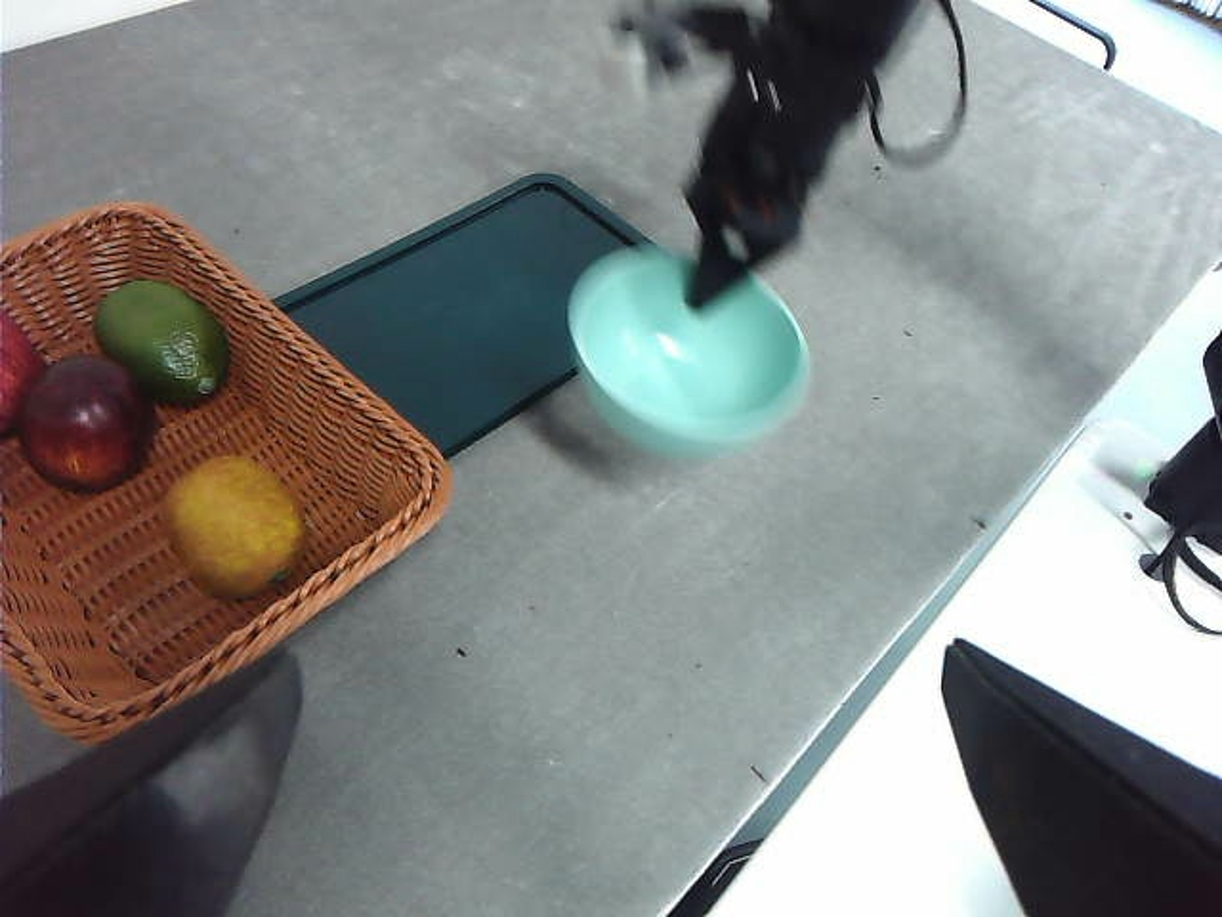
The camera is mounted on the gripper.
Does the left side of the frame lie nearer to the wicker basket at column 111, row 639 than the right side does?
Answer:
yes
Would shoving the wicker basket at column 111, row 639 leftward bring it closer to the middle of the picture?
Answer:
no
